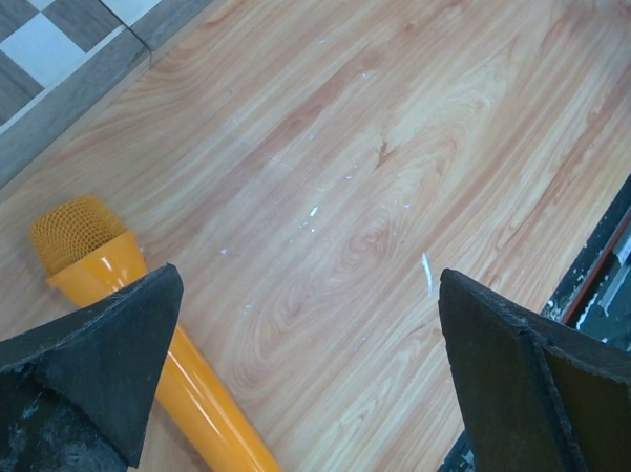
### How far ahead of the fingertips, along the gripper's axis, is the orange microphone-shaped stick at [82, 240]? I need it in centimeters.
5.6

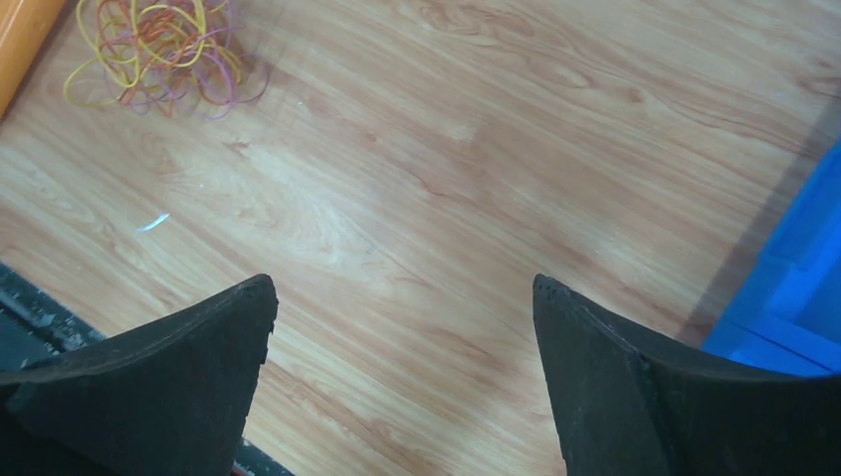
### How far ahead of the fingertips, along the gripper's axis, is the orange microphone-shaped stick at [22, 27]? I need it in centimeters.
26.7

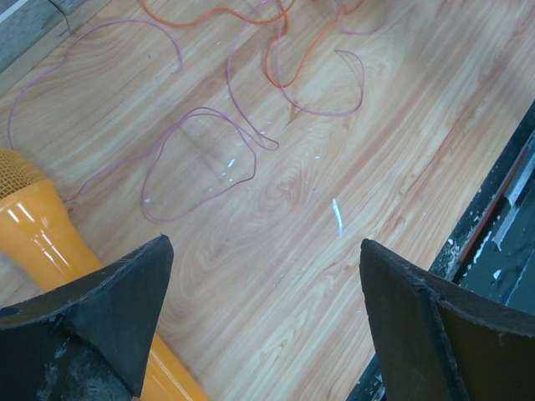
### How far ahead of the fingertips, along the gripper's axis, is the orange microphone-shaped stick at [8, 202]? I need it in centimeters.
4.0

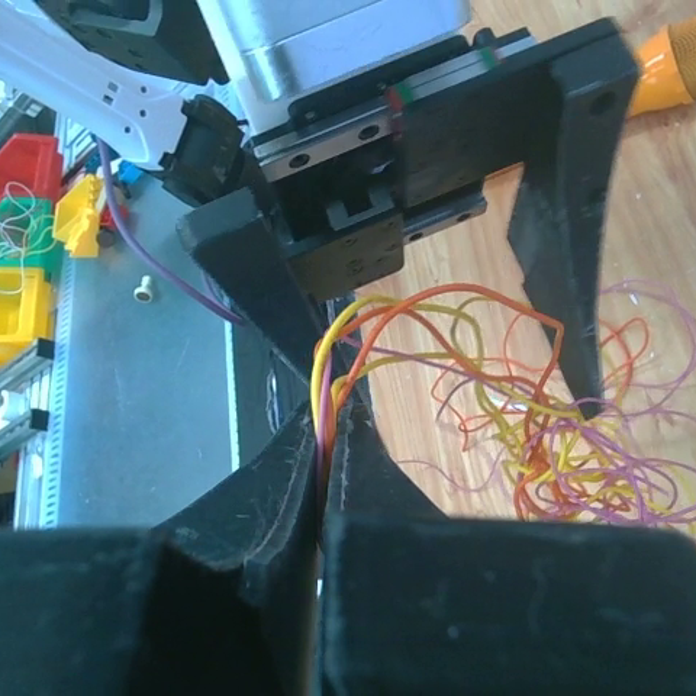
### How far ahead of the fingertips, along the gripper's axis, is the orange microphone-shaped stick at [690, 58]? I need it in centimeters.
27.9

